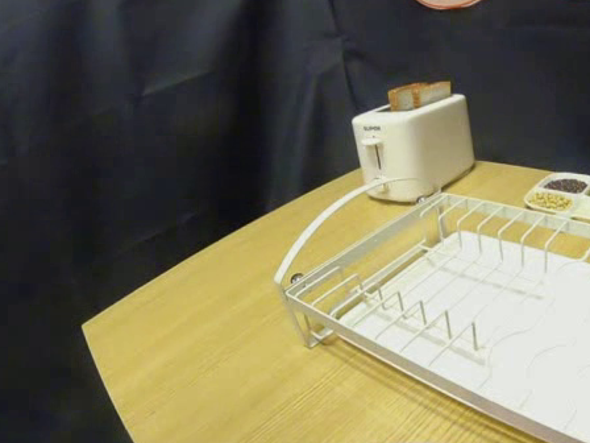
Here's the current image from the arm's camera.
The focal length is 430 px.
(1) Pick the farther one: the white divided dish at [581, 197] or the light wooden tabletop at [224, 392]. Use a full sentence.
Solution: For the white divided dish at [581, 197] versus the light wooden tabletop at [224, 392], the deeper object is the white divided dish.
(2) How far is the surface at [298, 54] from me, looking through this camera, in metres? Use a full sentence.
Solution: The surface at [298, 54] is at a depth of 1.018 metres.
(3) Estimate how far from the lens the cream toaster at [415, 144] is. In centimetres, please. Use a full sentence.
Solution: Looking through the camera, the cream toaster at [415, 144] is about 60.2 centimetres away.
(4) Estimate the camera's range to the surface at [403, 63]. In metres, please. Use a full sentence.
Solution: The surface at [403, 63] appears at a camera distance of 0.935 metres.
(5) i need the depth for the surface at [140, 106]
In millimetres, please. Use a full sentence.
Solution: The surface at [140, 106] is at a depth of 883 millimetres.
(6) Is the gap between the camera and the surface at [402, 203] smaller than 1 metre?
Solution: Yes
